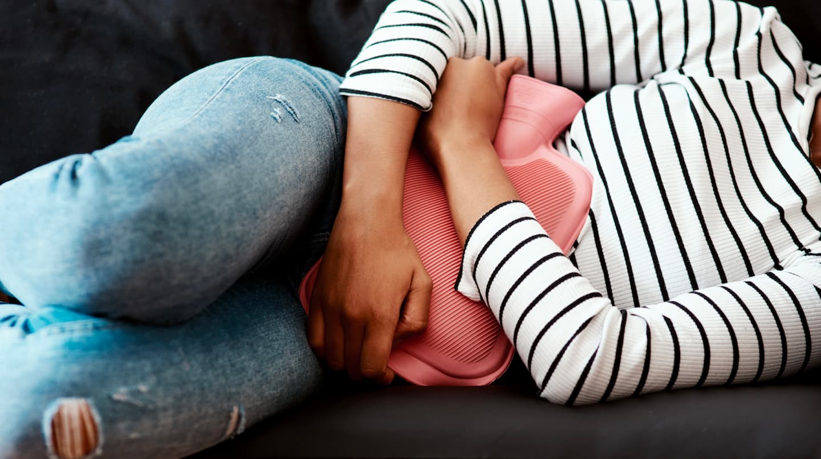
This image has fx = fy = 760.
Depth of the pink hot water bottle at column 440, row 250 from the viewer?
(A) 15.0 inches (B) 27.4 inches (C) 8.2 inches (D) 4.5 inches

(B) 27.4 inches

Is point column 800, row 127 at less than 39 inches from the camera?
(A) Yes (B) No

(A) Yes

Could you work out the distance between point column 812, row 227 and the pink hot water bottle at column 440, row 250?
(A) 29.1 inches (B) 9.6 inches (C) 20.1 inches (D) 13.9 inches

(D) 13.9 inches

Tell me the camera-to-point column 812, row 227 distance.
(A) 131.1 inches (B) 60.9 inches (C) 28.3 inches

(C) 28.3 inches

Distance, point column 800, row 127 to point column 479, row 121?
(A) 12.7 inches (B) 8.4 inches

(A) 12.7 inches

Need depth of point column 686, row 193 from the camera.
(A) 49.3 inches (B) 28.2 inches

(B) 28.2 inches

